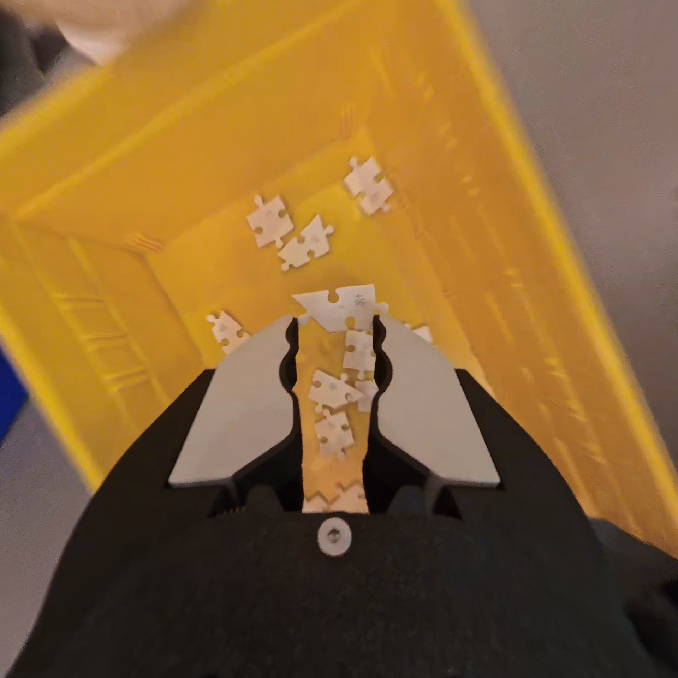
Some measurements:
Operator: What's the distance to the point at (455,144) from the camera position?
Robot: 12cm
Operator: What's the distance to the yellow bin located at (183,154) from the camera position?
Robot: 15cm
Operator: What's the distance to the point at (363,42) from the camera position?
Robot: 14cm
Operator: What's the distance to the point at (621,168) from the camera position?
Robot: 19cm
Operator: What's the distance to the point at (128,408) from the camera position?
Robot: 15cm
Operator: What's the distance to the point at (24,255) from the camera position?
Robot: 14cm
